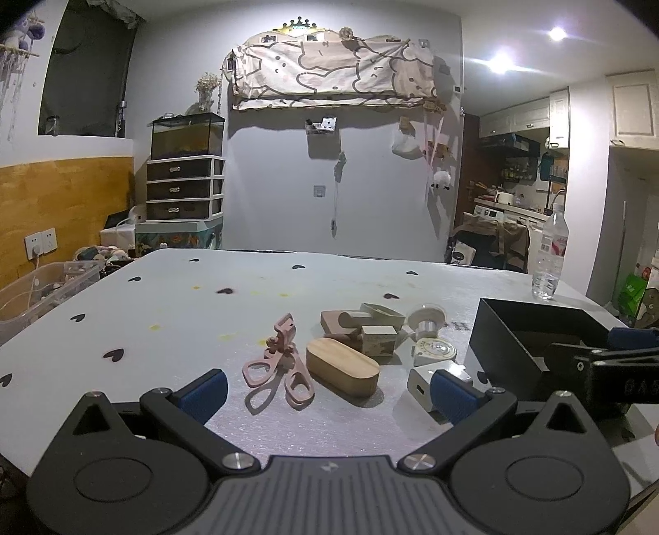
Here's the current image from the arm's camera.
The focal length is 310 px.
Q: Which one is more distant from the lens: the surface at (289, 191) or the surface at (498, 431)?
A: The more distant is the surface at (289, 191).
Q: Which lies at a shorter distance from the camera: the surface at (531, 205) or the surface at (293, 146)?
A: The surface at (293, 146) is the nearer one.
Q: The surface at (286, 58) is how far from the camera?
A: The surface at (286, 58) sits about 3.6 feet away.
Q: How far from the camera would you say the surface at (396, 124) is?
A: Close to 4.0 feet.
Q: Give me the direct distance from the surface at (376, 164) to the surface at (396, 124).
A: It's about 0.7 feet.
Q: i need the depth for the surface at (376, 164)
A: The surface at (376, 164) sits about 4.3 feet away.
